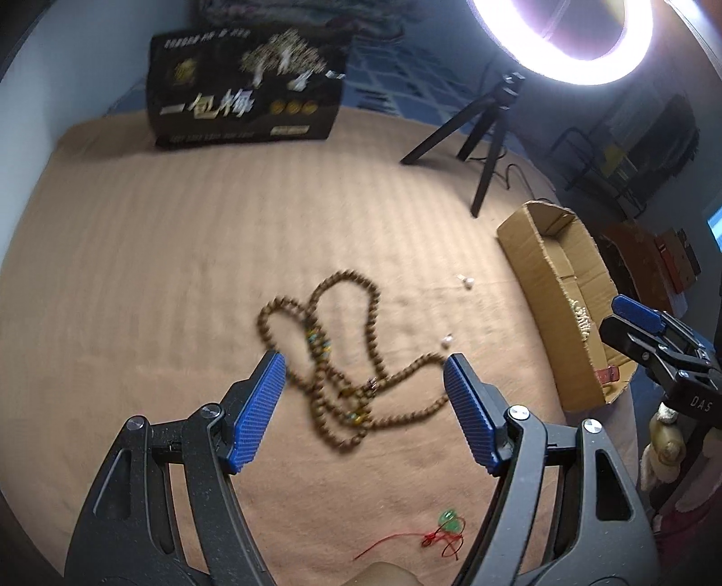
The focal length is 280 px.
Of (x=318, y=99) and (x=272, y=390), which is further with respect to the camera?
(x=318, y=99)

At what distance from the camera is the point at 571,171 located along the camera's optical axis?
1591 mm

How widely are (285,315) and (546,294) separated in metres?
0.267

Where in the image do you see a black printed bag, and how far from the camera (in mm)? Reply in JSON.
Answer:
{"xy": [248, 90], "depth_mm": 236}

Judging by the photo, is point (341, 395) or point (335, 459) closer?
point (335, 459)

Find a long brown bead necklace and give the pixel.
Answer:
(342, 355)

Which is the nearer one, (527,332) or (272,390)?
(272,390)

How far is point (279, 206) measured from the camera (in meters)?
0.258

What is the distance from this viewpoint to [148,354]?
16.0 centimetres

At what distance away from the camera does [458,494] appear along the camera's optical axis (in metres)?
0.172

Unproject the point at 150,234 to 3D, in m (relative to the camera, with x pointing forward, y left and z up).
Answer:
(0.202, 0.197, 0.047)

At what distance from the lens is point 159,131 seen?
224 mm

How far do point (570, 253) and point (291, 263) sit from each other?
0.417 m

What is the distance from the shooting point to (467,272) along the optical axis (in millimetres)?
287

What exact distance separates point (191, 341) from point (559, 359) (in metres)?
0.355

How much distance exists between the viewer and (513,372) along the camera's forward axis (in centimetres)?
24.2

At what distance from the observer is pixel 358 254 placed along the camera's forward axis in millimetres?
256

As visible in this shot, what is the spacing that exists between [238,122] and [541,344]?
43.6cm

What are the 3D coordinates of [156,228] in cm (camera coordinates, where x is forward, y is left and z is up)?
(20.7, 19.4, 5.3)
